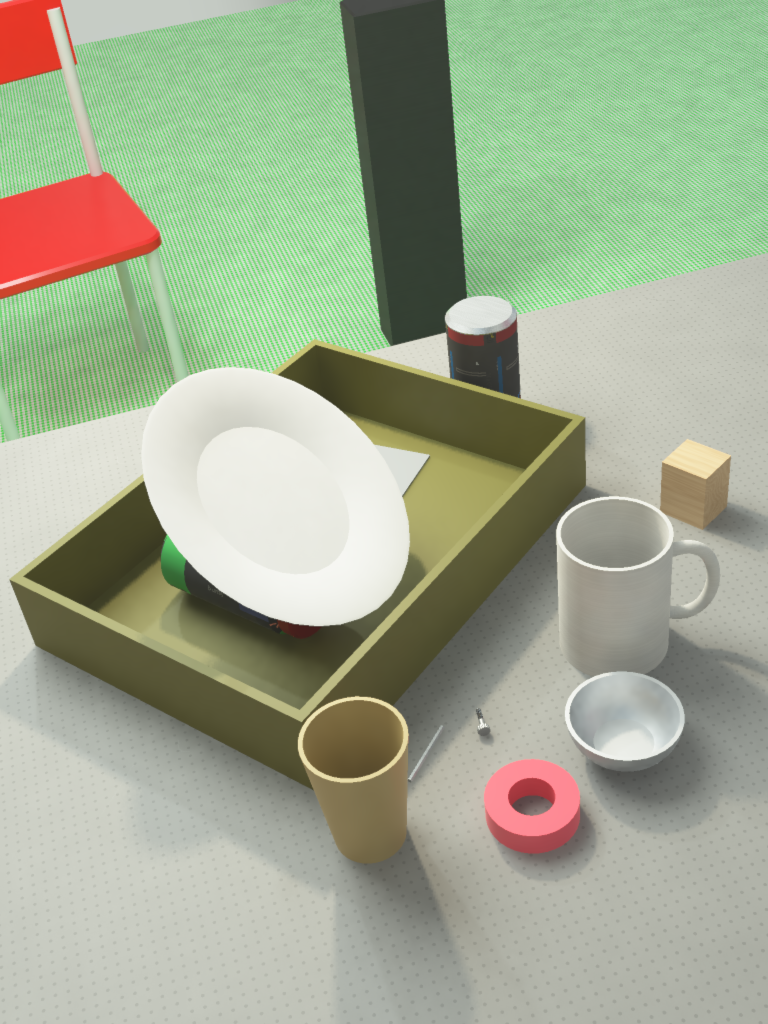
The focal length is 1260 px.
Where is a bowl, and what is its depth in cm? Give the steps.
Position in the image: (624, 720)
Edges: (565, 714), (682, 727)
Apparent span = sqrt((682 - 565)^2 + (727 - 714)^2) = 118 px
Real span ≈ 8.1 cm
Distance = focal length * real span / apparent span = 1260 * 8.1 / 118 = 86.5 cm
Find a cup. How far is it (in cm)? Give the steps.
Position in the image: (358, 752)
Edges: (353, 697), (353, 860)
Apparent span = 860 - 697 = 163 px
Real span ≈ 11.2 cm
Distance = focal length * real span / apparent span = 1260 * 11.2 / 163 = 86.6 cm
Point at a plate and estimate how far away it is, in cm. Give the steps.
Position in the image: (275, 496)
Edges: (169, 390), (382, 603)
Apparent span = sqrt((382 - 169)^2 + (603 - 390)^2) = 301 px
Real span ≈ 23.5 cm
Distance = focal length * real span / apparent span = 1260 * 23.5 / 301 = 98.4 cm
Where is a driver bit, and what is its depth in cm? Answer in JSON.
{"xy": [425, 753], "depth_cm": 91.0}
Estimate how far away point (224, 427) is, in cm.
100.5
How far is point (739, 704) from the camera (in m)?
0.918
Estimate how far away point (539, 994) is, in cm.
76.0
